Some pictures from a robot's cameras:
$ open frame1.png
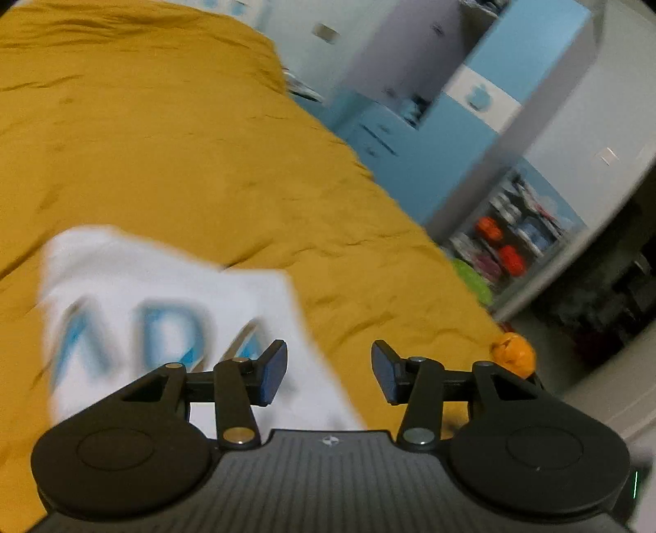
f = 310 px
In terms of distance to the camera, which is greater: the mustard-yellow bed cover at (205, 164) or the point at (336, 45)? The point at (336, 45).
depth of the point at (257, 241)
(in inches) 16.7 inches.
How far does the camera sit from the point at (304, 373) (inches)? 12.3 inches.
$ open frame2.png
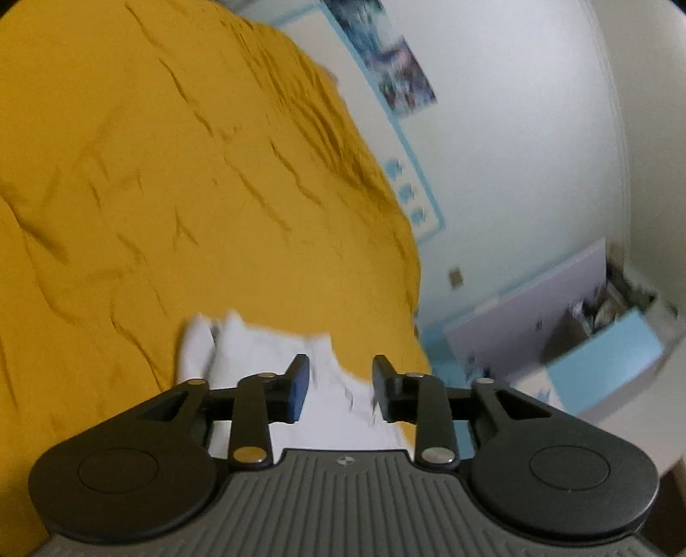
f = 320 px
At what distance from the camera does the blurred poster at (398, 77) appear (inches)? 63.3 inches.
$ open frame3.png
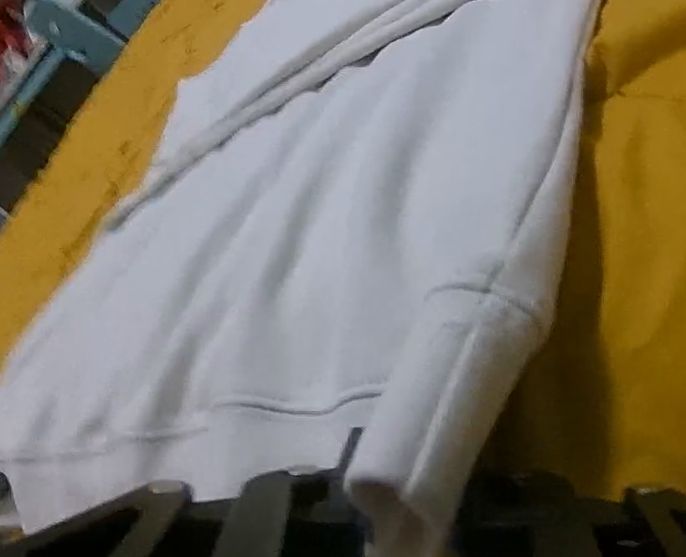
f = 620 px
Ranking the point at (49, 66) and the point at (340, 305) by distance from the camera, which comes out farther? The point at (49, 66).
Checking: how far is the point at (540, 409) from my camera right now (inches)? 6.1 inches.
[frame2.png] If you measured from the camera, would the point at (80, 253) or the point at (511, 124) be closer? The point at (80, 253).
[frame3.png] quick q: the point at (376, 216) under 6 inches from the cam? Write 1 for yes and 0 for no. 0
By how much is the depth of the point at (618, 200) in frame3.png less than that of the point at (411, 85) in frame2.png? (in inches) 57.7 inches.
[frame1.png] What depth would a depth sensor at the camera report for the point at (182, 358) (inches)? 9.8 inches.
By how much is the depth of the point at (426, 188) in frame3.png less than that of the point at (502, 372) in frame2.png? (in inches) 86.1 inches.
